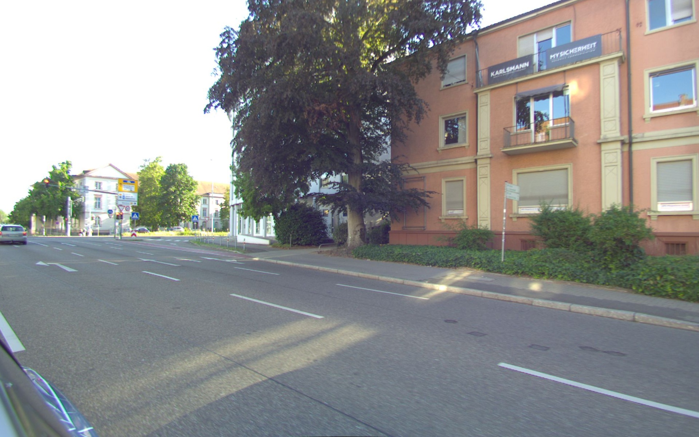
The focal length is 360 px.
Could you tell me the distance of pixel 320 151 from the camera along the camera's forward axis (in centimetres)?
1638

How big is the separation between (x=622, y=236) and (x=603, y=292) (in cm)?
173

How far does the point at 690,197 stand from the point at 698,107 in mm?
3171

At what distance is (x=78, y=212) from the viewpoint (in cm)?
7742

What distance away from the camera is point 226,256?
2175 centimetres

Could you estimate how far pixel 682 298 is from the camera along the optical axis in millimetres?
8198

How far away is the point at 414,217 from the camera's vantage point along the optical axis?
2085 centimetres

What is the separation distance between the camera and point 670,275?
8.51 meters

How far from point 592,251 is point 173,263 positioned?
15879 mm

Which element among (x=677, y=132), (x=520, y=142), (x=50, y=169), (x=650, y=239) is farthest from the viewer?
(x=50, y=169)

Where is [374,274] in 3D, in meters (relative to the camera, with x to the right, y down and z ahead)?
(1.06, 1.92, 12.60)

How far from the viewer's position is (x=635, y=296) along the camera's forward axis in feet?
27.5

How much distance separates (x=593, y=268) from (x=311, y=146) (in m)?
11.3

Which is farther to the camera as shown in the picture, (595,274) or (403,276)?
(403,276)

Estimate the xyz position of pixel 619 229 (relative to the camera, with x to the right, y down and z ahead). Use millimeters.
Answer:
(7252, 319, 9573)

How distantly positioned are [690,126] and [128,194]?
4863cm

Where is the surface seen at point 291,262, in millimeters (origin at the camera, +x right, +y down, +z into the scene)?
(-2439, 2051, 16975)

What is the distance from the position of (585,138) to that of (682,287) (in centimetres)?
848

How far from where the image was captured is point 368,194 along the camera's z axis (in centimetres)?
1792

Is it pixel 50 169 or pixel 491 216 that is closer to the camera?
pixel 491 216

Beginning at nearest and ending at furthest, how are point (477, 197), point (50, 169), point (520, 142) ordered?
point (520, 142) → point (477, 197) → point (50, 169)

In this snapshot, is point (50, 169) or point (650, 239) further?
point (50, 169)

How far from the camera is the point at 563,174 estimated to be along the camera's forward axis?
1555 centimetres
